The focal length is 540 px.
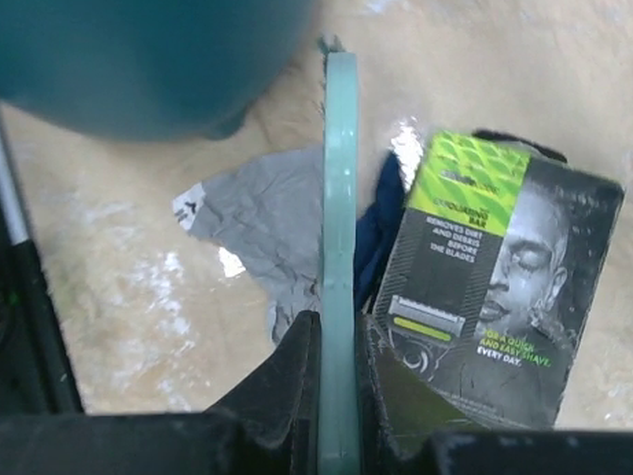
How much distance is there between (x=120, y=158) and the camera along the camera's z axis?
0.35 m

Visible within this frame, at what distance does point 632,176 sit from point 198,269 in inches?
10.27

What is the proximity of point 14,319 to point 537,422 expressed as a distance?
0.30 meters

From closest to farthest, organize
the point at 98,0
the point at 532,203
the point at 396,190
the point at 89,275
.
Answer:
1. the point at 98,0
2. the point at 532,203
3. the point at 396,190
4. the point at 89,275

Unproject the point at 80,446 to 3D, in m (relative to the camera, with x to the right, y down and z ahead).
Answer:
(-0.014, 0.013, 0.033)

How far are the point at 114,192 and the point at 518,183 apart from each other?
24.1cm

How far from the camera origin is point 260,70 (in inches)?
11.36

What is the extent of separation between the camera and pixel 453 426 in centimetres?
7.5

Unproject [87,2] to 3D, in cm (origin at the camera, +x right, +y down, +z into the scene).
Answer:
(-7.5, -7.7, 18.3)

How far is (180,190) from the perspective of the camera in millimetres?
341

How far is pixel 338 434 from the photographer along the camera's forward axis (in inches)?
4.18

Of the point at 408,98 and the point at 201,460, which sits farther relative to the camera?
the point at 408,98

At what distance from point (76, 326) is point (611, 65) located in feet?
1.18

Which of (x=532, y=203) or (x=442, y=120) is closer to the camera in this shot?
(x=532, y=203)

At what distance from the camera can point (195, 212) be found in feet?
1.11

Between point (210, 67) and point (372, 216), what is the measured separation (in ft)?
0.40

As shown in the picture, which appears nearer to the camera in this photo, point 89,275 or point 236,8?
point 236,8

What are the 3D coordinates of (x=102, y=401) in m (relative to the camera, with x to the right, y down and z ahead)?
(-0.129, 0.099, 0.328)

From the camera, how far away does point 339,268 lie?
135 mm

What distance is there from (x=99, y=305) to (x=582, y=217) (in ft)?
0.92

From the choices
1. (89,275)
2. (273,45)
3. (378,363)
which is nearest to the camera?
(378,363)

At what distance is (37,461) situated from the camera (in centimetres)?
3.3

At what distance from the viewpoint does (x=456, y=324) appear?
25.2cm
